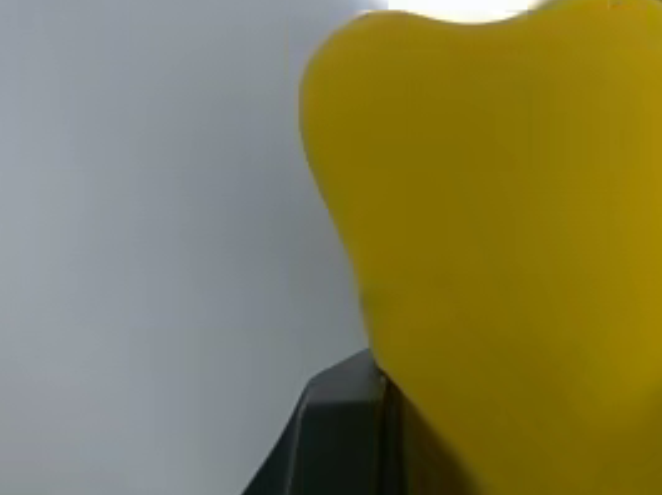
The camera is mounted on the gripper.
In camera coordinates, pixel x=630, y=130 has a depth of 8.3cm.
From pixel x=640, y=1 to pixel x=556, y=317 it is 2.9cm.
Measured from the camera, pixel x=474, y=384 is 8.3cm away.
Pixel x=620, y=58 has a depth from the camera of 8.3cm.
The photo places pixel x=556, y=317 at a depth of 8.2cm.
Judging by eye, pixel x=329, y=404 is 8.0cm from the camera.
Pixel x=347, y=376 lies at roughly 8.6cm from the camera.
